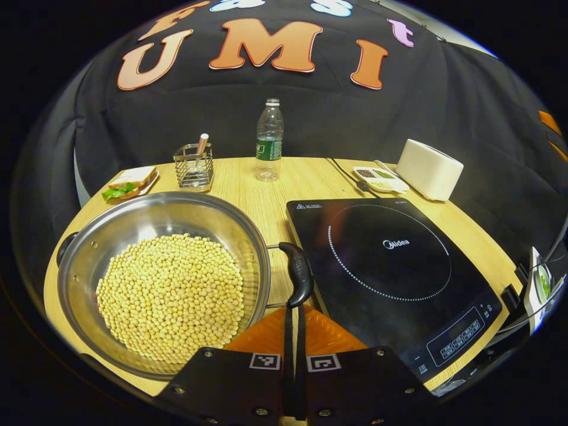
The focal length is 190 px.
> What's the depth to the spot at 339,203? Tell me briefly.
The depth of the spot at 339,203 is 0.291 m.
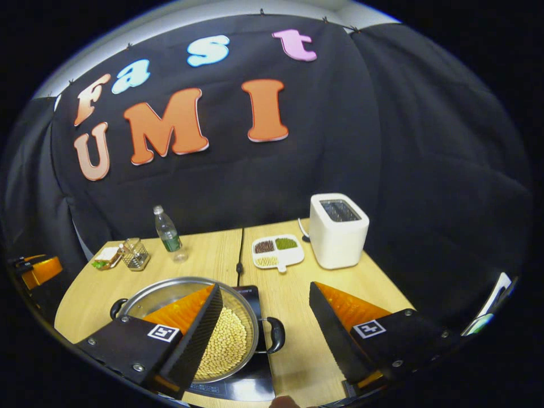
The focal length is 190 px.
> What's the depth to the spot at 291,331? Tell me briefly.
The depth of the spot at 291,331 is 0.280 m.
